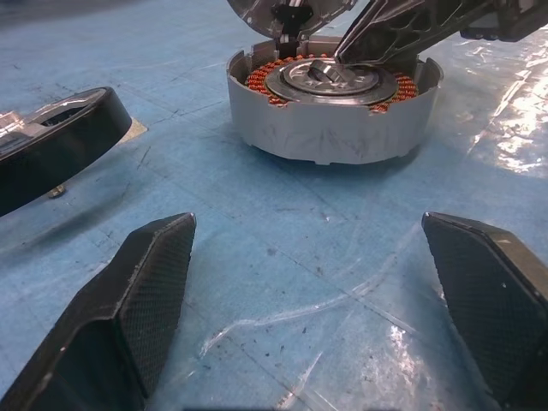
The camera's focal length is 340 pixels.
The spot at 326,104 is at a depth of 117 millimeters.
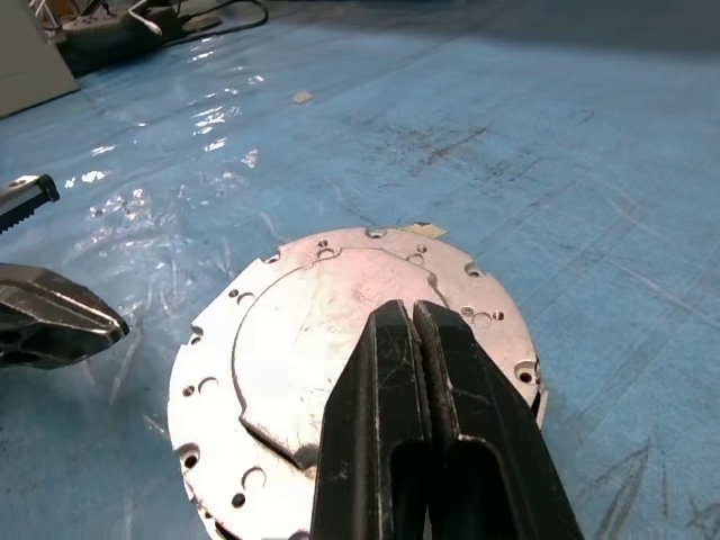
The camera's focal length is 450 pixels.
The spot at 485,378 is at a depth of 69 millimeters.
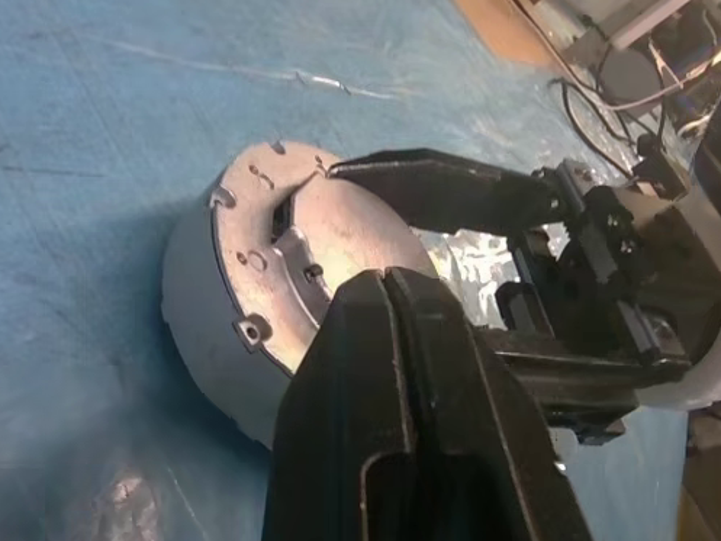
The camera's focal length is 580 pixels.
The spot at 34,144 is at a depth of 144 millimeters.
